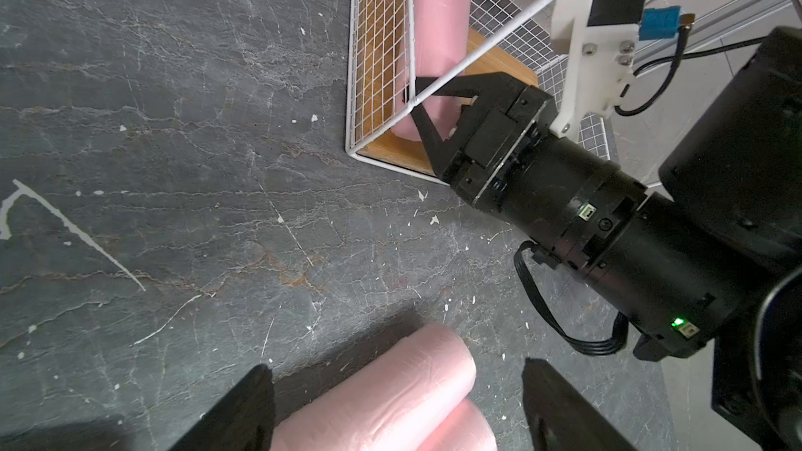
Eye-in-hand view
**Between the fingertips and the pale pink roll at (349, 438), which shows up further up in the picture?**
The fingertips

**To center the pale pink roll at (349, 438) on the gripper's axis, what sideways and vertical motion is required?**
Left 2.6 cm, down 8.6 cm

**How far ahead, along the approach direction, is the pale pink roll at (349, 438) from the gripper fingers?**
Approximately 3.3 cm

